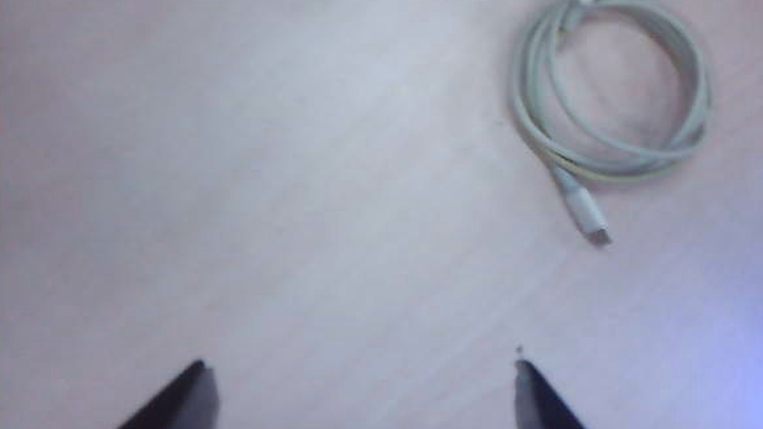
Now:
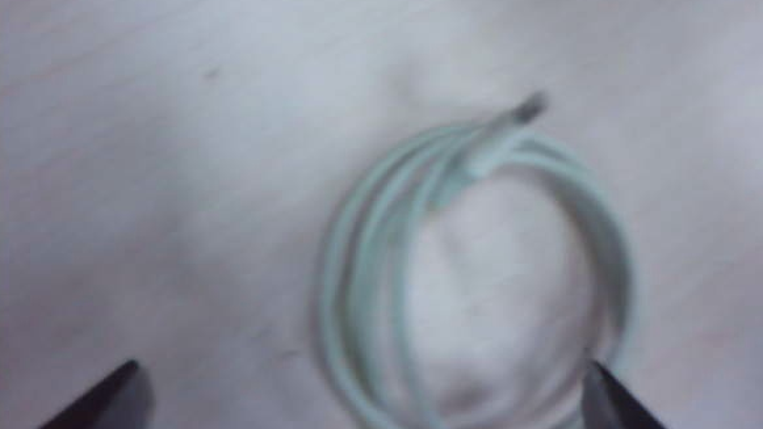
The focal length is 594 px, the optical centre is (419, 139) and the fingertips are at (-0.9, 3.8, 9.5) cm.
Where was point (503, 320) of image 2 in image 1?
[623, 103]
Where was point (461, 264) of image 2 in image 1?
[591, 72]
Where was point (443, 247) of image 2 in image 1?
[577, 63]
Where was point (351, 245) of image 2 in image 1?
[523, 61]
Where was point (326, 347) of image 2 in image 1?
[519, 114]
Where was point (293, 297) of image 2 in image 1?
[497, 95]
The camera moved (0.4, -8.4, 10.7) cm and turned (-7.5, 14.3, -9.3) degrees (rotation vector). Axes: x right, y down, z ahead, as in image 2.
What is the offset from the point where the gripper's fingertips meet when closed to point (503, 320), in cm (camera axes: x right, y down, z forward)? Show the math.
In image 1: (623, 103)
Lens distortion: small
Corrected for the turn = (623, 103) rotated by (7.5, -14.3, 9.3) degrees = (478, 48)
Shift in y = 48 − 320 = -272 px
Pixels from centre = 48 − 139 = -91 px
Depth = (focal length × move down − pixels from centre × move ahead) / shift = (594 × (-8.4) − (-91) × 10.7) / (-272) = (-4989.6 − (-973.7)) / (-272) = -4015.9 / (-272) = 14.8 cm
Right of the camera = (x − centre x) × depth / focal length = (503 − 419) × 14.8 / 594 = 2.1 cm
Down from the camera = (y − centre y) × depth / focal length = (320 − 139) × 14.8 / 594 = 4.5 cm
Offset = (right, down, depth) − fingertips = (2.1, 4.5, 14.8) − (-0.9, 3.8, 9.5) = (3.0, 0.7, 5.3) cm
Between the fingers? no
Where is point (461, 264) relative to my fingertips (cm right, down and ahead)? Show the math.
In image 1: (591, 72)
Lens distortion: small
Corrected for the turn = (591, 72) rotated by (7.5, -14.3, 9.3) degrees = (455, 13)
Shift in y = 13 − 264 = -251 px
Pixels from centre = 13 − 139 = -126 px
Depth = (focal length × move down − pixels from centre × move ahead) / shift = (594 × (-8.4) − (-126) × 10.7) / (-251) = (-4989.6 − (-1348.2)) / (-251) = -3641.4 / (-251) = 14.5 cm
Right of the camera = (x − centre x) × depth / focal length = (461 − 419) × 14.5 / 594 = 1.0 cm
Down from the camera = (y − centre y) × depth / focal length = (264 − 139) × 14.5 / 594 = 3.1 cm
Offset = (right, down, depth) − fingertips = (1.0, 3.1, 14.5) − (-0.9, 3.8, 9.5) = (1.9, -0.7, 5.0) cm
Between the fingers? no
